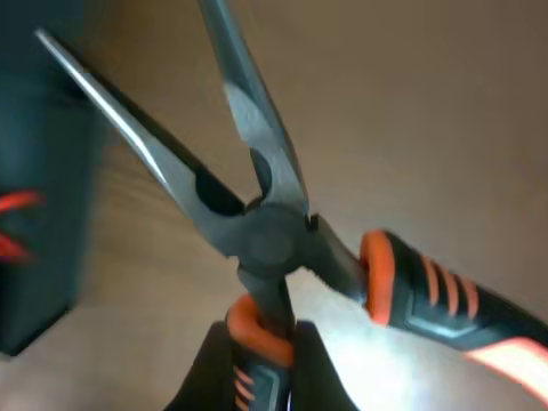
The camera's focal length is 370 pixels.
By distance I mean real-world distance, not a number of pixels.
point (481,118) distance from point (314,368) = 11.2 inches
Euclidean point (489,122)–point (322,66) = 5.3 inches
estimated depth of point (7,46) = 11.0 inches
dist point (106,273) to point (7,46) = 7.8 inches
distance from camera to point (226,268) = 12.4 inches
